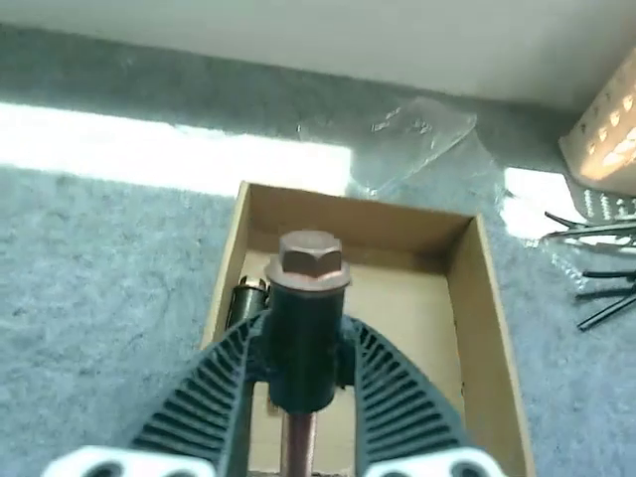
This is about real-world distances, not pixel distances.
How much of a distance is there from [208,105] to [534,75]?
0.31 m

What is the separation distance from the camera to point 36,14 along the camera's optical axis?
0.39m

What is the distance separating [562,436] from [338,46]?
355 millimetres

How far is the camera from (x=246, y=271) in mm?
283

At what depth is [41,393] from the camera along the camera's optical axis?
0.734 ft

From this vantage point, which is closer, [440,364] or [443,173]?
[440,364]

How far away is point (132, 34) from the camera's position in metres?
0.40

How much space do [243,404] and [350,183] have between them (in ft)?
0.89

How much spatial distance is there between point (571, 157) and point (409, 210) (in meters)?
0.23

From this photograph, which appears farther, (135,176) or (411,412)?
(135,176)

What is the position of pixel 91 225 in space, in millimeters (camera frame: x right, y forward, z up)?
(-151, 286, 9)

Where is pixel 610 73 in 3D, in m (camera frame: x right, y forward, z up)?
(0.275, 0.439, 0.162)

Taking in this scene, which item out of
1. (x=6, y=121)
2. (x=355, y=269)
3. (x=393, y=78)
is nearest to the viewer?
(x=355, y=269)

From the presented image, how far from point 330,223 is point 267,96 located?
165 millimetres

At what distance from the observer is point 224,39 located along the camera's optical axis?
1.342 ft

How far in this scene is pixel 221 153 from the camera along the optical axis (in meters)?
0.34

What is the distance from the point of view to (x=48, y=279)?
25.9 cm

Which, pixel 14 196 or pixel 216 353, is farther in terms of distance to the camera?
pixel 14 196

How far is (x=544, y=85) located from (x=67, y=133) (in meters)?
0.43

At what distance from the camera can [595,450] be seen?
0.852 feet

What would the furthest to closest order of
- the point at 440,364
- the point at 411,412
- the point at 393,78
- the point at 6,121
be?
the point at 393,78 → the point at 6,121 → the point at 440,364 → the point at 411,412

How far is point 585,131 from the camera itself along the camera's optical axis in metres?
0.41

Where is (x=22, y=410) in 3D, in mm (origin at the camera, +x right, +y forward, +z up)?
(-150, 217, -84)
